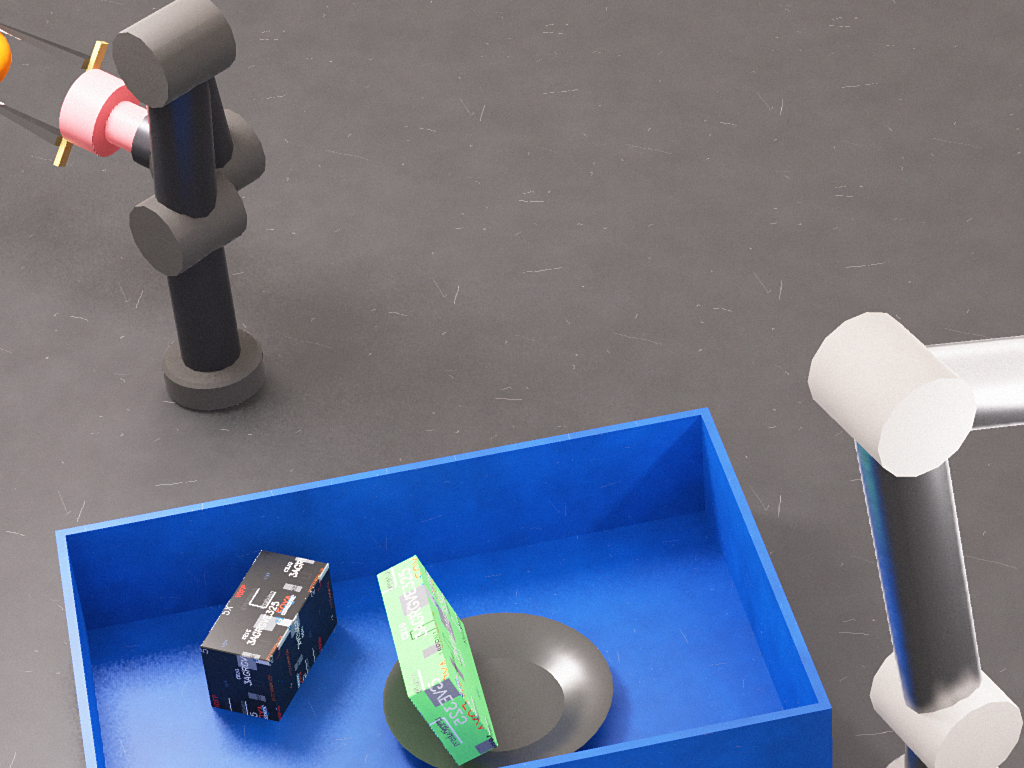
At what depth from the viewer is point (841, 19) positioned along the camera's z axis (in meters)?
3.467

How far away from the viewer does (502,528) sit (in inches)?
109.57

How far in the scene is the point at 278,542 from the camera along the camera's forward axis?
2738 millimetres

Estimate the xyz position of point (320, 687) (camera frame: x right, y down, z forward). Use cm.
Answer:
(-17.0, 26.9, 267.6)

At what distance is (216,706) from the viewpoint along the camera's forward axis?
104.86 inches

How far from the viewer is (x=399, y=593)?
8.524 feet

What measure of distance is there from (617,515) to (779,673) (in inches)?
10.74

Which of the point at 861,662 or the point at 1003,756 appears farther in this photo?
the point at 861,662

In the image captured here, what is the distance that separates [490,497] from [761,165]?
0.667m

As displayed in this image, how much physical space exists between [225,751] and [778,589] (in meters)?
0.501

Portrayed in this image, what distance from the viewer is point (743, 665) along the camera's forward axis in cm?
265.8

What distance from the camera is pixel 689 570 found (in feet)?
9.052

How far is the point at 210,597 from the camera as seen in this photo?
9.061ft

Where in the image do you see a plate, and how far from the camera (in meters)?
(521,689), 2.650 meters

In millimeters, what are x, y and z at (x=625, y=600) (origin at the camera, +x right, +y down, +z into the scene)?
(103, 196, 2734)

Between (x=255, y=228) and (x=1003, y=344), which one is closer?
(x=1003, y=344)

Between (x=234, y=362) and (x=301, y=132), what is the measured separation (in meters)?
0.455

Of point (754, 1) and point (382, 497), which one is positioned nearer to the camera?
point (382, 497)
